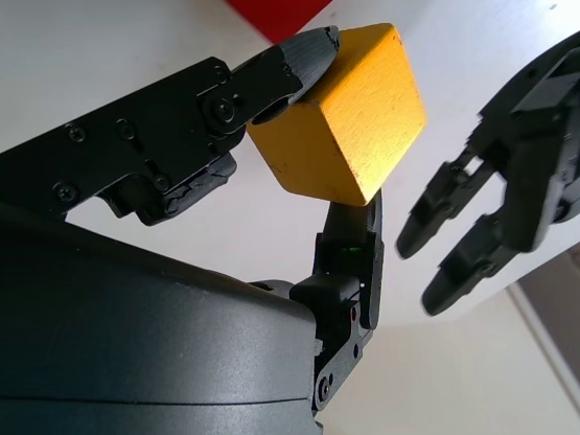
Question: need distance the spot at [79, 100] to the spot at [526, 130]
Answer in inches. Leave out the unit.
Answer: 10.9

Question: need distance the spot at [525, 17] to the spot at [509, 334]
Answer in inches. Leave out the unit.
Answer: 32.5

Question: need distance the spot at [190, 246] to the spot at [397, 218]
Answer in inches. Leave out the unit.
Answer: 9.4

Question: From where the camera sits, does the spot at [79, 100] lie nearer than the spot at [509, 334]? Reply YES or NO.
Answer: YES

